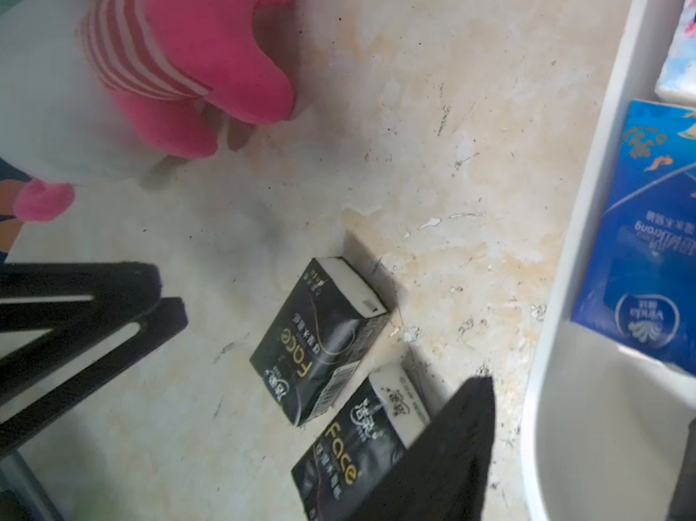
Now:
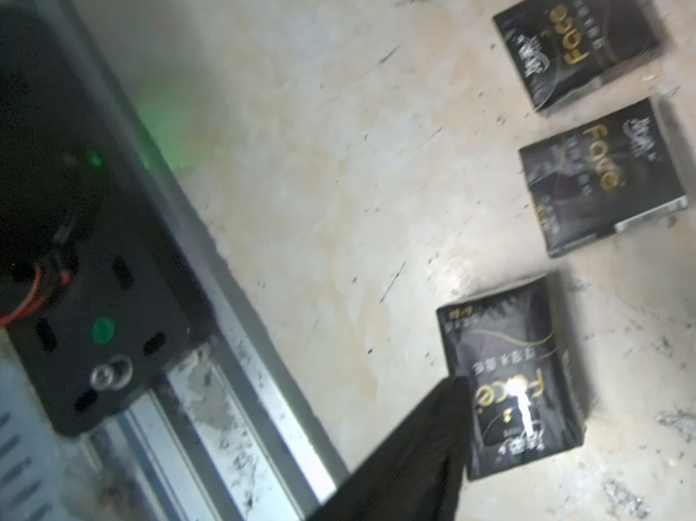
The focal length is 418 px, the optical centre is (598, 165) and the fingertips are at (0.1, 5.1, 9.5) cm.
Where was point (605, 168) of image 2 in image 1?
[346, 463]
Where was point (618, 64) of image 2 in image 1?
[345, 349]
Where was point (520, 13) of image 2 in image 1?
[262, 349]
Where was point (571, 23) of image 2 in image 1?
[294, 341]
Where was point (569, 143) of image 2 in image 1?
[318, 450]
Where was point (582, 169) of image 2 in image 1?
[332, 470]
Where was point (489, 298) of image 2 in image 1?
out of view
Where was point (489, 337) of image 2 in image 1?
out of view
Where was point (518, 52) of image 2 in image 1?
[269, 383]
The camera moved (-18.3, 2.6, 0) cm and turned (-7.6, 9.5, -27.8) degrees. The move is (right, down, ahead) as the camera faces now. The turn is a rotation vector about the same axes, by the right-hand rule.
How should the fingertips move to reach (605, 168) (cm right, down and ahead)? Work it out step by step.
Same point in image 1: (346, 463)
Lens distortion: small
Without the rotation = (346, 463) rotated by (7.6, -9.5, 27.8) degrees = (151, 249)
Parallax in x = 151 - 605 = -454 px
Pixels from centre = 151 - 598 = -447 px
Depth = (focal length * move right - pixels from centre * move ahead) / parallax = (418 * (-18.3) - (-447) * 0) / (-454) = (-7649.4 - 0) / (-454) = -7649.4 / (-454) = 16.8 cm
Right of the camera = (x - centre x) * depth / focal length = (605 - 598) * 16.8 / 418 = 0.3 cm
Down from the camera = (y - centre y) * depth / focal length = (168 - 165) * 16.8 / 418 = 0.1 cm
Offset = (right, down, depth) - fingertips = (0.3, 0.1, 16.8) - (0.1, 5.1, 9.5) = (0.2, -5.0, 7.3) cm
Is that point where the fingertips would close? no
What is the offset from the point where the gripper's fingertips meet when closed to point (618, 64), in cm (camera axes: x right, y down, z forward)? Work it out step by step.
Same point in image 1: (345, 349)
Lens distortion: small
Without the rotation = (345, 349) rotated by (7.6, -9.5, 27.8) degrees = (198, 140)
Parallax in x = 198 - 618 = -420 px
Pixels from centre = 198 - 598 = -400 px
Depth = (focal length * move right - pixels from centre * move ahead) / parallax = (418 * (-18.3) - (-400) * 0) / (-420) = (-7649.4 - 0) / (-420) = -7649.4 / (-420) = 18.2 cm
Right of the camera: about 0.8 cm
Down from the camera: about -4.1 cm
Offset = (right, down, depth) - fingertips = (0.8, -4.1, 18.2) - (0.1, 5.1, 9.5) = (0.7, -9.2, 8.7) cm
Is that point where the fingertips would close? no
